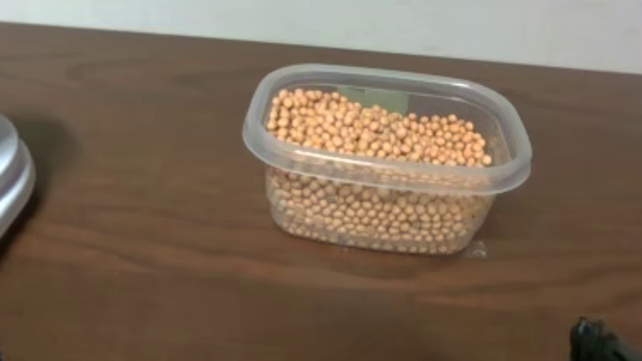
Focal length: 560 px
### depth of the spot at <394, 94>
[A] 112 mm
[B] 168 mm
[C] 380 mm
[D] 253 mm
C

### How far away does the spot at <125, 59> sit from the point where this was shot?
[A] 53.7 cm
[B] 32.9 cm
A

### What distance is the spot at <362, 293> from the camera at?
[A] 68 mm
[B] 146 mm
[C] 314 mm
C

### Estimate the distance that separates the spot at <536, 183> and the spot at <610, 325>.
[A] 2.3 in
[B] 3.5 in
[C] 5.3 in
C

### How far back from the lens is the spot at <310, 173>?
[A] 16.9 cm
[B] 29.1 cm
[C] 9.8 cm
B

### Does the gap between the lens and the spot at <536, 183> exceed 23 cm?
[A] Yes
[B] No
A

